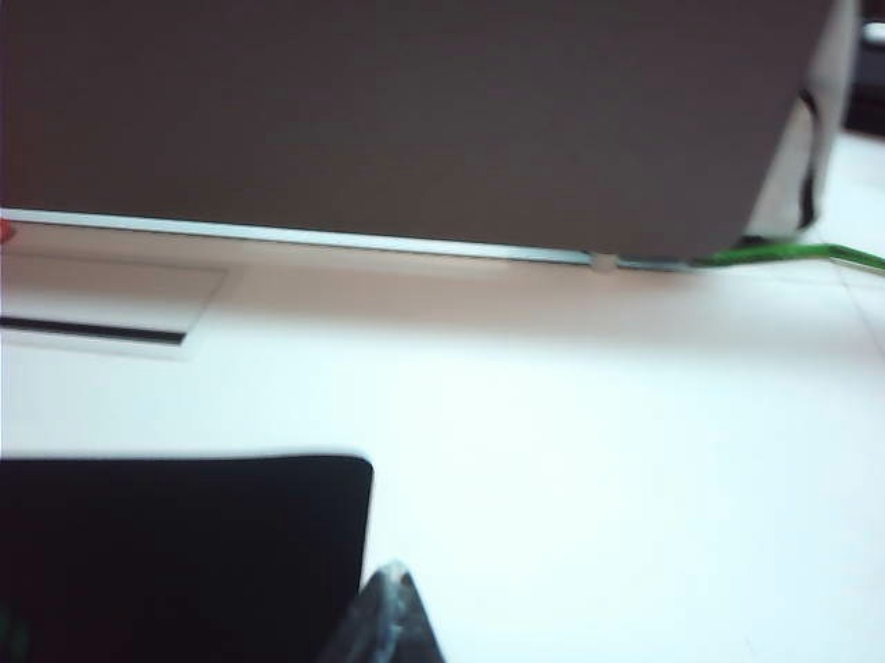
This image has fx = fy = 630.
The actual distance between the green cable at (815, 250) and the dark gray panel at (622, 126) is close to 24.0 centimeters.
